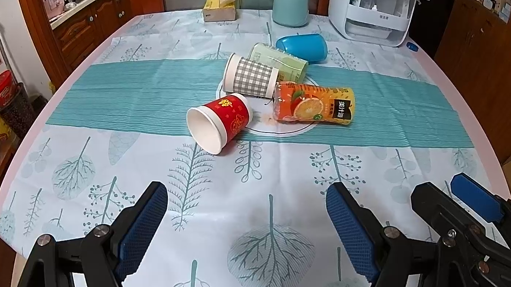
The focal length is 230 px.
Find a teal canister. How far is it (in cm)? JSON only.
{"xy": [290, 3], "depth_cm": 58.2}
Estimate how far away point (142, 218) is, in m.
0.083
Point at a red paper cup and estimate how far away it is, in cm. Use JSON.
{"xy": [220, 121], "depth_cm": 28.9}
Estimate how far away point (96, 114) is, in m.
0.383
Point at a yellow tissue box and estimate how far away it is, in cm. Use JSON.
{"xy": [220, 8], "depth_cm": 63.1}
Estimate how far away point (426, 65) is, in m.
0.543
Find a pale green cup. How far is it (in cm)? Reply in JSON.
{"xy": [279, 62], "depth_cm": 39.8}
